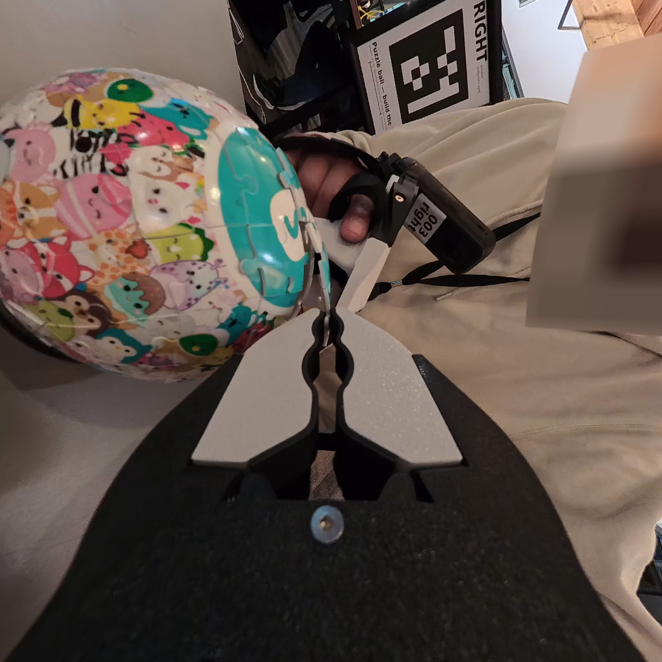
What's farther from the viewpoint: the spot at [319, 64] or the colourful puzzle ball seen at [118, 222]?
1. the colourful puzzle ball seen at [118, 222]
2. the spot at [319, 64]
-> 2
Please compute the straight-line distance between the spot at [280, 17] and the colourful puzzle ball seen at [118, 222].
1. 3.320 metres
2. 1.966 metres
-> 1
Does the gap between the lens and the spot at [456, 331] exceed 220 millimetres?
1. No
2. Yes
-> 2
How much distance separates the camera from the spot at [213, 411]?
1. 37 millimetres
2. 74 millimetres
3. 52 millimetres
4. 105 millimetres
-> 2
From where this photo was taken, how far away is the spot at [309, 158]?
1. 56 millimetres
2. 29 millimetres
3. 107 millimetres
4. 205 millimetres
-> 4
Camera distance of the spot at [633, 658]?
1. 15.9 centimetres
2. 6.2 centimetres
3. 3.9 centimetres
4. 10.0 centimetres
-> 3
